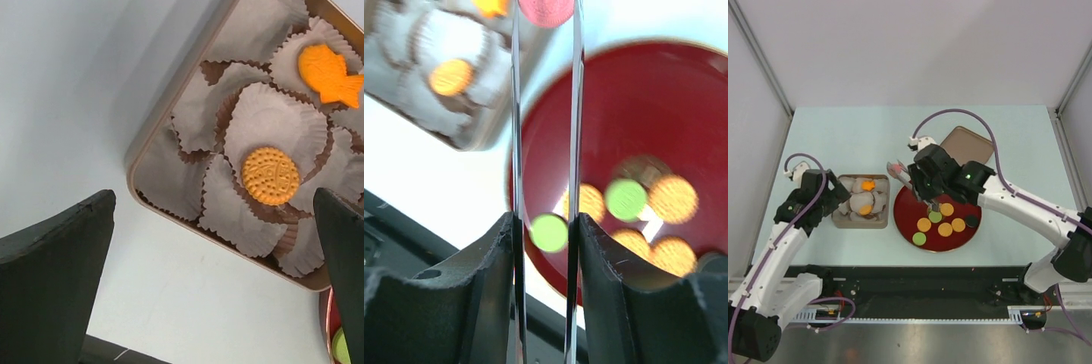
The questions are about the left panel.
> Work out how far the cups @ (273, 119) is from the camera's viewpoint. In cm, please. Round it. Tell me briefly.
Approximately 29 cm.
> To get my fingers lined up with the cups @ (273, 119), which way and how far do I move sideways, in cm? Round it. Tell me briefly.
It comes to 5 cm to the right.
